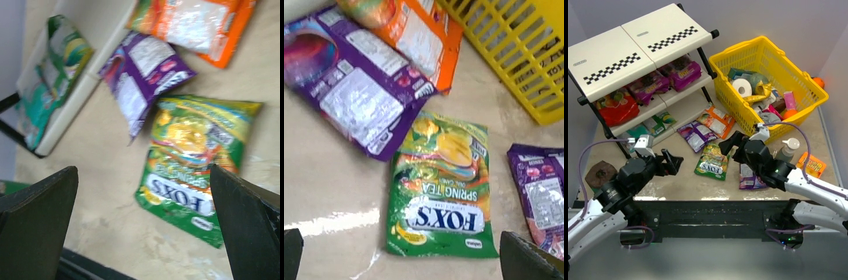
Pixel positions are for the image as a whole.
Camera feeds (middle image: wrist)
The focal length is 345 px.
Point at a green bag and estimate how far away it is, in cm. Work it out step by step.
Location: (441, 188)
Edge pixels: (441, 254), (446, 117)
Size in pixels = sqrt((446 - 441)**2 + (254 - 117)**2) = 137 px
Real size ~ 14.8 cm
Depth = focal length * real size / size in pixels = 345 * 14.8 / 137 = 37.3 cm
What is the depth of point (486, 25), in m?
0.449
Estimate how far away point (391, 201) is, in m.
0.337
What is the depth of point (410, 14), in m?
0.398
